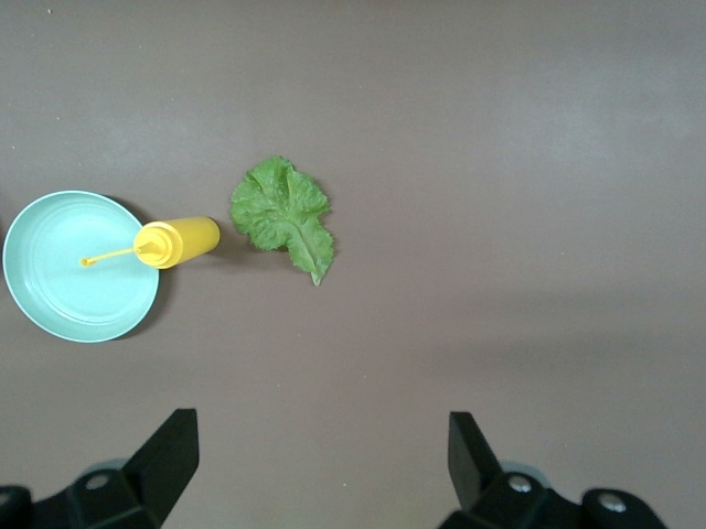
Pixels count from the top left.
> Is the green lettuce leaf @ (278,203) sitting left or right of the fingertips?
left
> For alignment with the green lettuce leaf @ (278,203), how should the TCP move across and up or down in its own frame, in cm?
left by 8.4cm and up by 9.5cm
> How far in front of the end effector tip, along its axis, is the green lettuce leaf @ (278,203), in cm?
39.6cm
